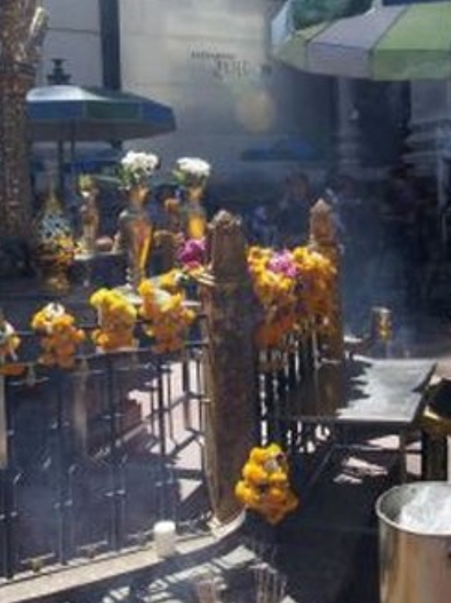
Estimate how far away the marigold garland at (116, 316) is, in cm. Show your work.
Edge pixels: (112, 288), (112, 352)
Real size ≈ 32.6 cm
Size in pixels = 352 - 288 = 64 px
Focal length ≈ 790 px
Distance = focal length · real size / size in pixels = 790 · 32.6 / 64 = 402.4 cm
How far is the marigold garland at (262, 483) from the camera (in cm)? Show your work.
Edge pixels: (270, 444), (270, 524)
Real size ≈ 36.5 cm
Size in pixels = 524 - 444 = 80 px
Distance = focal length · real size / size in pixels = 790 · 36.5 / 80 = 360.4 cm
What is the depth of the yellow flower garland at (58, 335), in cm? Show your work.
Edge pixels: (57, 302), (57, 368)
Real size ≈ 32.1 cm
Size in pixels = 368 - 302 = 66 px
Distance = focal length · real size / size in pixels = 790 · 32.1 / 66 = 384.2 cm
